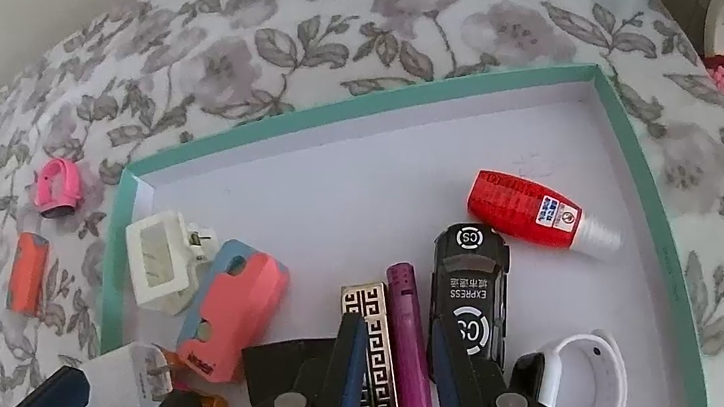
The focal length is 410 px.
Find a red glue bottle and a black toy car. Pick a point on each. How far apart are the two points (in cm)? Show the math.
Red glue bottle: at (526, 214), depth ≈ 17.8 cm
Black toy car: at (468, 293), depth ≈ 16.0 cm
Offset across the image ≈ 4.4 cm
Depth offset = 17.8 - 16.0 = 1.8 cm
Total distance = sqrt(offset across the image^2 + depth offset^2) = sqrt(4.4^2 + 1.8^2) = 4.8 cm
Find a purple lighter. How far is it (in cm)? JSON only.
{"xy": [412, 355], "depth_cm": 16.6}
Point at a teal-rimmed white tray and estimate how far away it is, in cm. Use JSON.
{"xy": [645, 174], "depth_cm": 16.8}
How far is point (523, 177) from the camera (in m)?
0.206
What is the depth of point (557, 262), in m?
0.186
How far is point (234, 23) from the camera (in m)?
0.304
